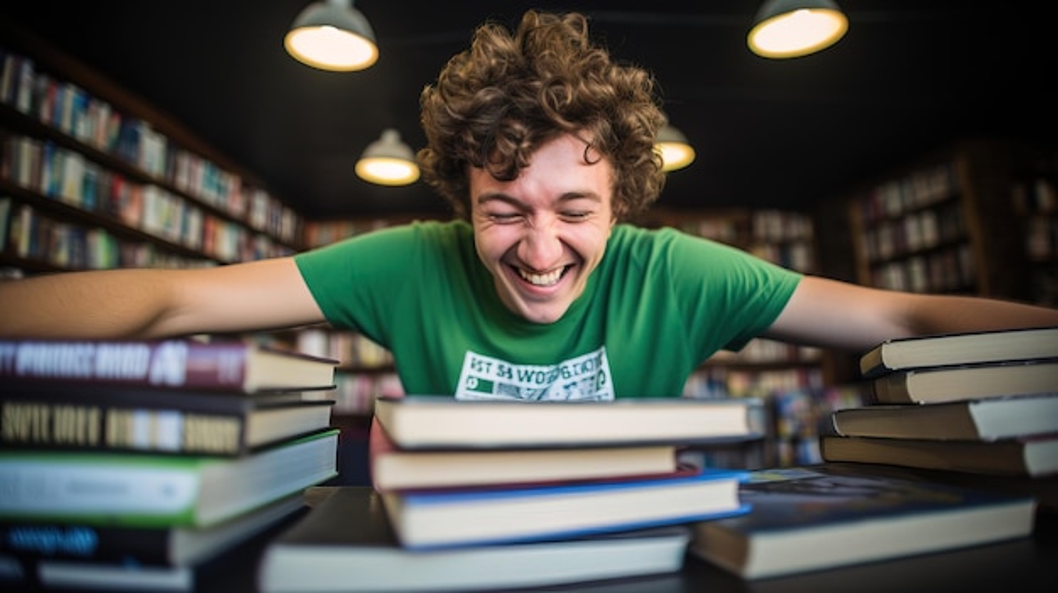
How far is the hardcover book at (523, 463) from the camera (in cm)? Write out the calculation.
Edge pixels: (369, 447), (673, 472)
Actual size ≈ 18.0 cm
Size in pixels = √((673 - 369)² + (472 - 447)²) = 305 px
Focal length ≈ 600 px
Depth = focal length × actual size / size in pixels = 600 × 18.0 / 305 = 35.4 cm
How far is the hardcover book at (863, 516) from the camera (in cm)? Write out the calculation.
Edge pixels: (691, 542), (1033, 499)
Actual size ≈ 21.6 cm
Size in pixels = √((1033 - 691)² + (542 - 499)²) = 345 px
Depth = focal length × actual size / size in pixels = 600 × 21.6 / 345 = 37.6 cm
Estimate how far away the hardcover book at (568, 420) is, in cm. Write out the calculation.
Edge pixels: (377, 422), (764, 422)
Actual size ≈ 22.6 cm
Size in pixels = 764 - 377 = 387 px
Depth = focal length × actual size / size in pixels = 600 × 22.6 / 387 = 35.0 cm
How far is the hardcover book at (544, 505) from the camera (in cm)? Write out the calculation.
Edge pixels: (390, 521), (739, 498)
Actual size ≈ 20.0 cm
Size in pixels = √((739 - 390)² + (521 - 498)²) = 350 px
Depth = focal length × actual size / size in pixels = 600 × 20.0 / 350 = 34.3 cm
